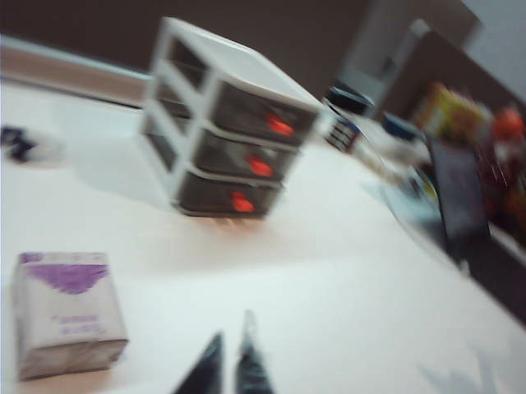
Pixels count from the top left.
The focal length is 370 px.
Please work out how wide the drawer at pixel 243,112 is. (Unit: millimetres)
Around 40 mm.

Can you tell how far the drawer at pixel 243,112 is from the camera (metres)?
Around 0.367 m.

